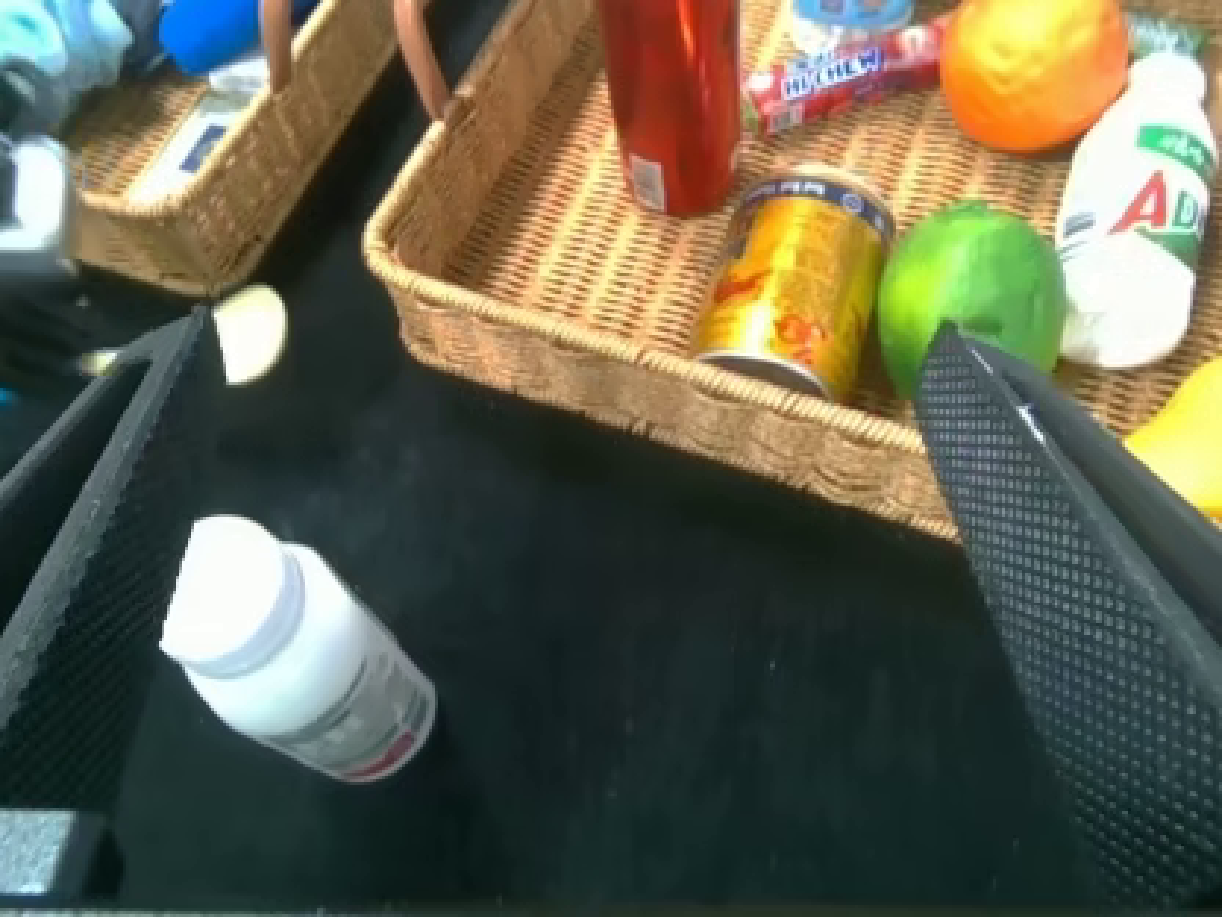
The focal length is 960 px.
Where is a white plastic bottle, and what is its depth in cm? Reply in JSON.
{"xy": [301, 668], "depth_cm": 26.5}
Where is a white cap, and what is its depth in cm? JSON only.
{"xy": [233, 612], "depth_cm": 24.3}
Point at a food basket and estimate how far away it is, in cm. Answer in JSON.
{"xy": [547, 280], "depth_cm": 45.7}
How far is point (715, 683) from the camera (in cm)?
35.7
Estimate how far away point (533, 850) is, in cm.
33.9
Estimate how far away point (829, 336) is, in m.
0.35
